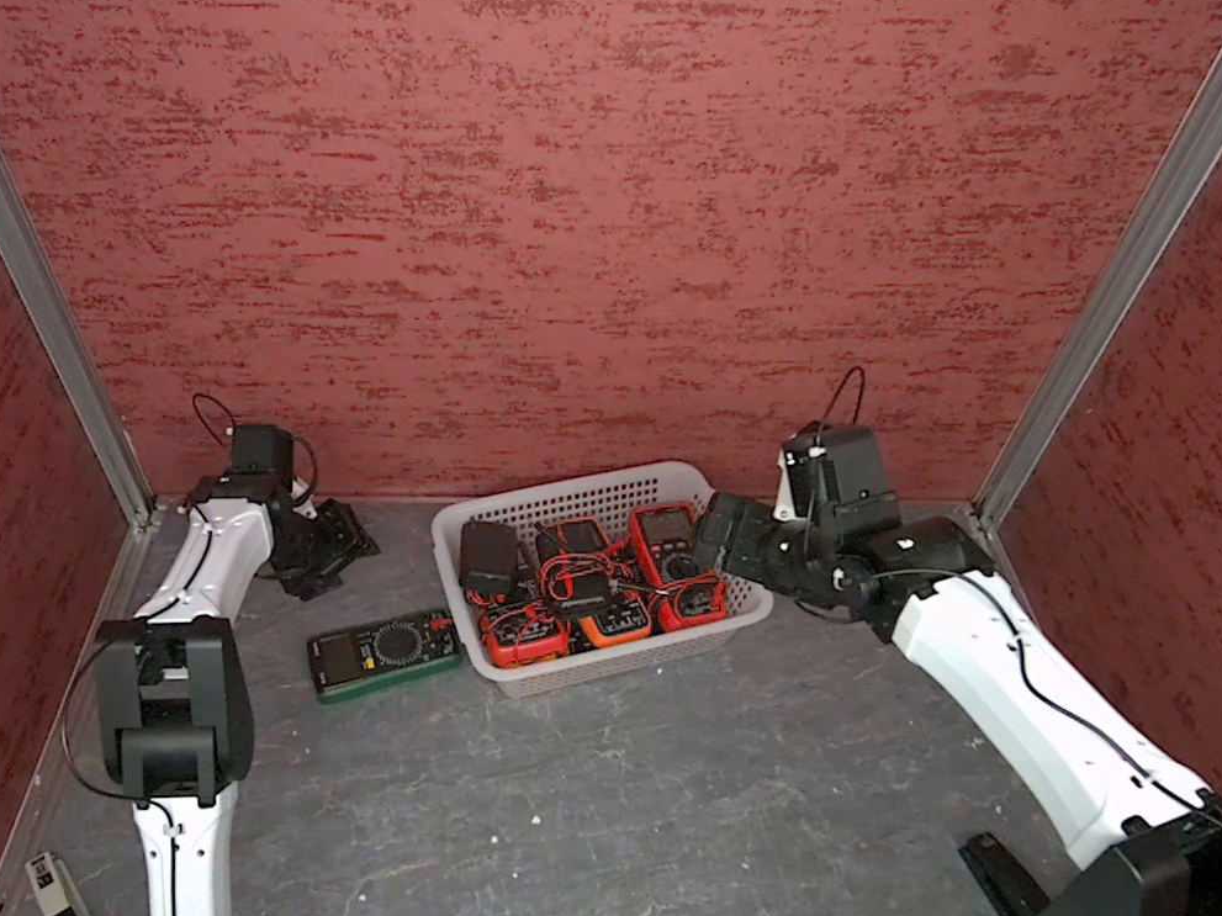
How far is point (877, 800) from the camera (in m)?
0.967
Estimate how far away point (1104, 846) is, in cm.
46.1
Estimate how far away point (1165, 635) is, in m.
0.942
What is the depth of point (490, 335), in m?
1.063
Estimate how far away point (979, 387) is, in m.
1.128
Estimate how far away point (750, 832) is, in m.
0.935
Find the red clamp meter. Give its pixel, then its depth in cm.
(689, 588), 101.5 cm
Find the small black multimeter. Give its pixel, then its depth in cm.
(576, 562), 96.9 cm
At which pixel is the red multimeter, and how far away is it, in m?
(519, 631), 0.981 m
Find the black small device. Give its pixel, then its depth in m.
(486, 555), 1.061 m
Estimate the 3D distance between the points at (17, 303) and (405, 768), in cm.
66.9
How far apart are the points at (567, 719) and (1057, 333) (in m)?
0.740
